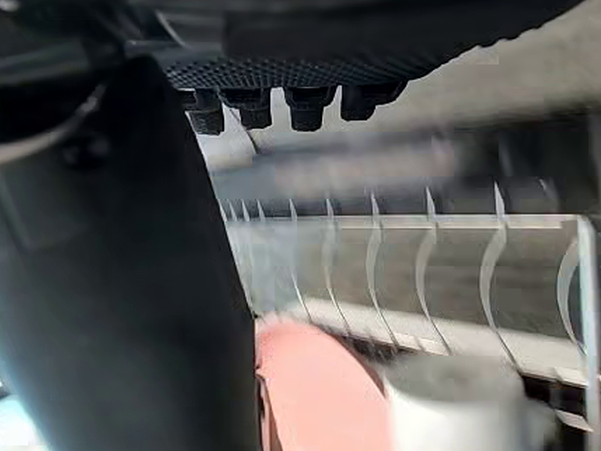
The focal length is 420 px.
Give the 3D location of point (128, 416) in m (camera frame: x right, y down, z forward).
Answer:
(-0.024, 0.027, 0.059)

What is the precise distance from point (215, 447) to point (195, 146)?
0.150ft

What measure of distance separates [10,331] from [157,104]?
0.117 feet

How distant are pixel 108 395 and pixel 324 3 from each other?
5.7 cm

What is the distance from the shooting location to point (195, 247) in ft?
0.200

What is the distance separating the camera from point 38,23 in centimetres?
4.7

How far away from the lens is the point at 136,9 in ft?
0.155

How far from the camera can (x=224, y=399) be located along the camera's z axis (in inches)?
2.55

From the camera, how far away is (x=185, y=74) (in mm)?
65

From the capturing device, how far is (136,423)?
6.0 cm

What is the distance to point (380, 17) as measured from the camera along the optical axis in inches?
1.78

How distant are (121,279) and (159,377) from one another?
0.015m

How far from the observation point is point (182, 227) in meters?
0.059

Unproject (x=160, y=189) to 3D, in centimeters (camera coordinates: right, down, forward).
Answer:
(-1.9, -0.5, 5.7)

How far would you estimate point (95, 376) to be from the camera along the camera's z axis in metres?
0.057

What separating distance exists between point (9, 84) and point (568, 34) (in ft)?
2.456

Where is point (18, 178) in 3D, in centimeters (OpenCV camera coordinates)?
(-3.3, -0.6, 4.8)
